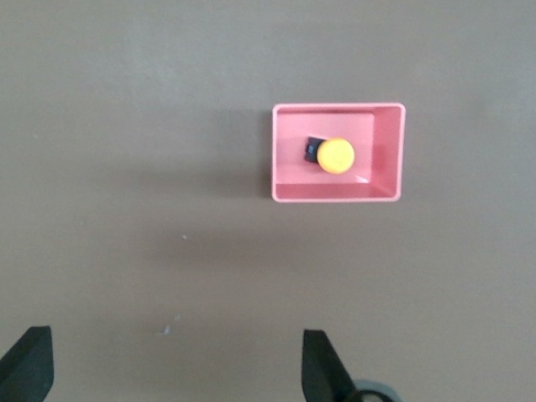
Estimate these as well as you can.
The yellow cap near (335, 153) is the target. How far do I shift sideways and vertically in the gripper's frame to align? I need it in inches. right by 5.8 in, up by 2.3 in
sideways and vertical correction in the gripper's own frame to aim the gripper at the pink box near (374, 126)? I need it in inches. right by 8.7 in, up by 3.6 in
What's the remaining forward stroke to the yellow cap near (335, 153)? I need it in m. roughly 0.300 m
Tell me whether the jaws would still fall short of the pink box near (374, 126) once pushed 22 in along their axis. no
